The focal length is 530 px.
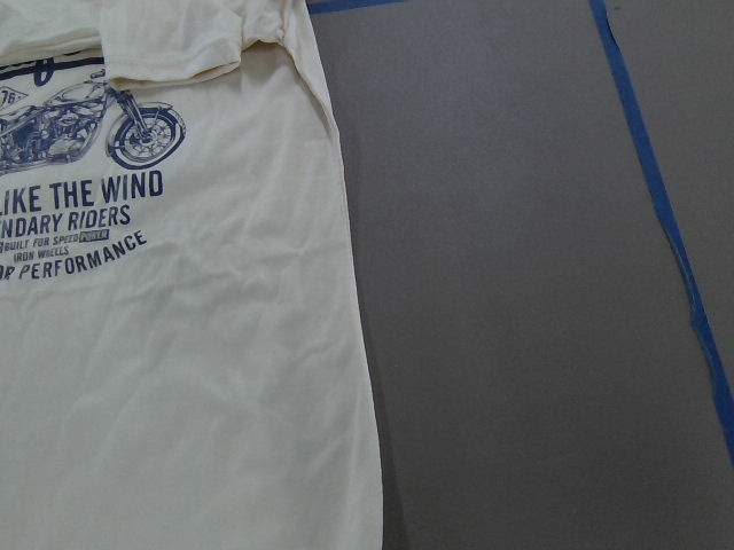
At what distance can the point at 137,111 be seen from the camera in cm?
35.4

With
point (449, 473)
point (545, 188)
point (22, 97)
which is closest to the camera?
point (449, 473)

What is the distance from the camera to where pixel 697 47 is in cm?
34.5

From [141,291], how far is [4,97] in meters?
0.184

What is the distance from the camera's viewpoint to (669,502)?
0.262 meters

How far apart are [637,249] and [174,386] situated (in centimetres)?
27.2

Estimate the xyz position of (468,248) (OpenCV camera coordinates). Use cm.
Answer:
(5.9, -1.5, 31.2)

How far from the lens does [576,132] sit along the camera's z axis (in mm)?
331

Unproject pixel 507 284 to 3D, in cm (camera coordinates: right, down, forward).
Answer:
(7.9, 0.7, 30.3)

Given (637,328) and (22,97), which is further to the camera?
(22,97)

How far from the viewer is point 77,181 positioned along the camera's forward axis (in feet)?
1.091

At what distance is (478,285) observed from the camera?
0.997ft

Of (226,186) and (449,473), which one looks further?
(226,186)

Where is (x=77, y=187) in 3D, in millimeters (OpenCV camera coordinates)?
(-182, -54, 332)

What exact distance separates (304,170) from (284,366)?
0.123 m

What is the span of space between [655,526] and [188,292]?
27.5cm

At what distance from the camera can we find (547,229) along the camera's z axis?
31.2 cm

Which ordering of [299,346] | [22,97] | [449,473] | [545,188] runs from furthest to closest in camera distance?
[22,97] > [545,188] > [299,346] > [449,473]

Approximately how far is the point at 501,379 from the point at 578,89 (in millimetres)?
194

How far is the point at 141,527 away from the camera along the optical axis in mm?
272

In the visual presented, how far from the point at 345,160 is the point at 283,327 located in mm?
113

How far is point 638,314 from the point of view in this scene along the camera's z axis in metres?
0.292

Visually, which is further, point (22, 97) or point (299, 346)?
point (22, 97)
